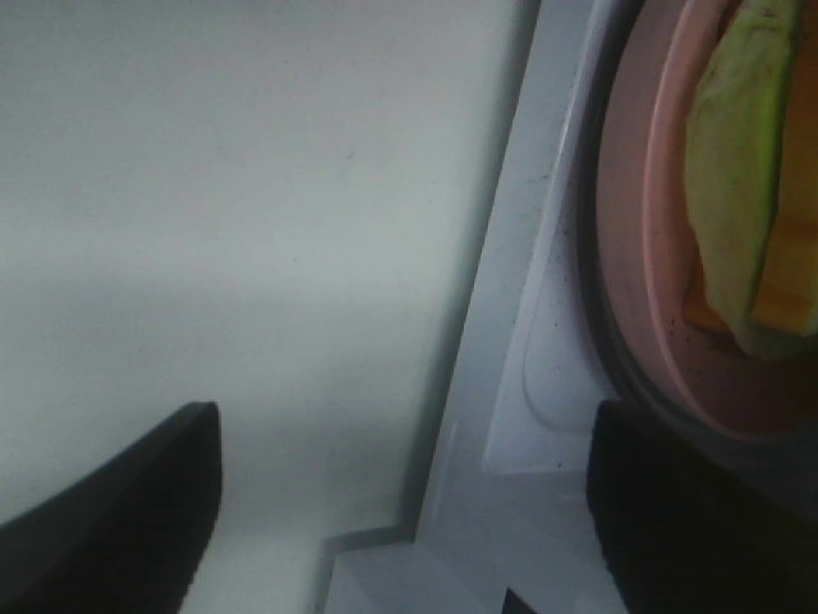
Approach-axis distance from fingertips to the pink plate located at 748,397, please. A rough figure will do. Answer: 12 cm
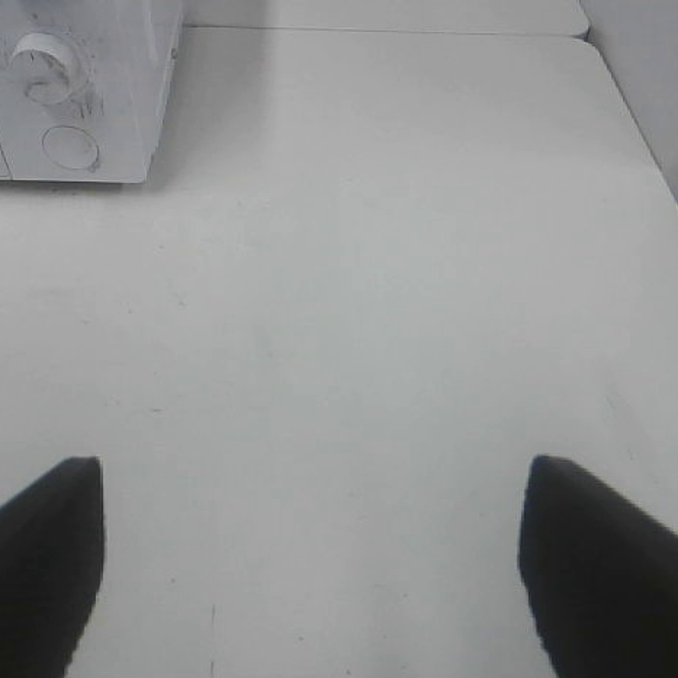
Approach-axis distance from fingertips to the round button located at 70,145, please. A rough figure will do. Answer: 40 cm
